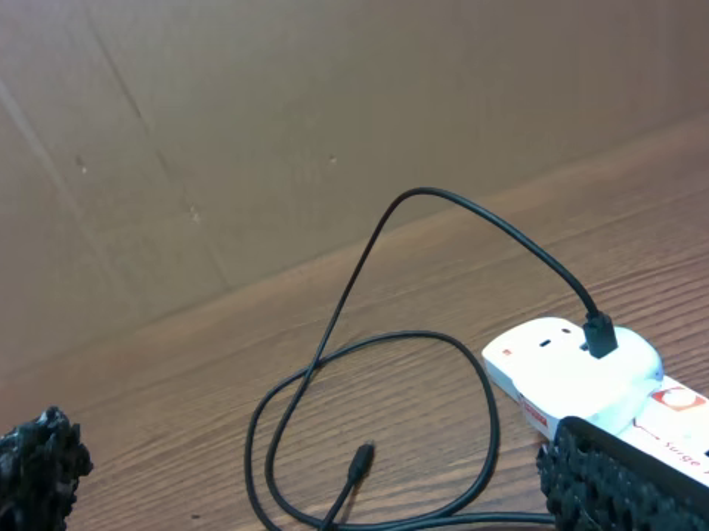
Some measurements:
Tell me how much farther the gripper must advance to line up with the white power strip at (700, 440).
95 millimetres
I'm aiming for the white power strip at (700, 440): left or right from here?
right
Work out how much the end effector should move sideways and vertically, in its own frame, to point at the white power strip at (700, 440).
175 millimetres right, 94 millimetres down
